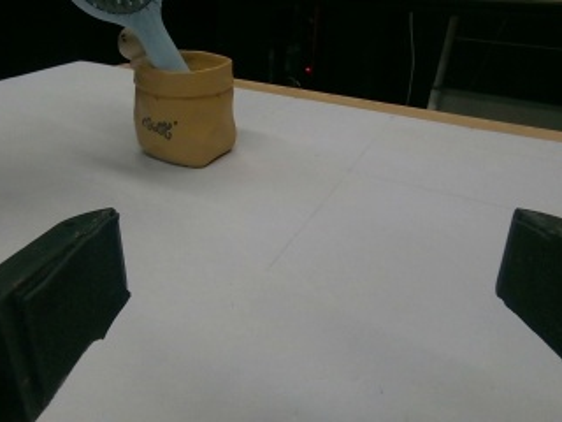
Prompt: Does the pot at pixel 185,109 lie beyond 20 cm of the camera? Yes or no?
Response: yes

Prompt: How far back from the lens is point 167,108 in cm? No need to be exact.
Response: 28 cm

Prompt: Please report the distance between the lens and point 43,167. I need it in cm. No need to be exact.
Response: 31 cm

Prompt: Depth-wise, which is further back, point 309,254 or point 139,313?
Response: point 309,254

Prompt: Does point 230,39 fall at a range of less than 90 cm from the camera? Yes or no?
Response: no

Prompt: Between the pot at pixel 185,109 and point 43,167, how far is it in cm? No need to be exact.
Response: 13 cm

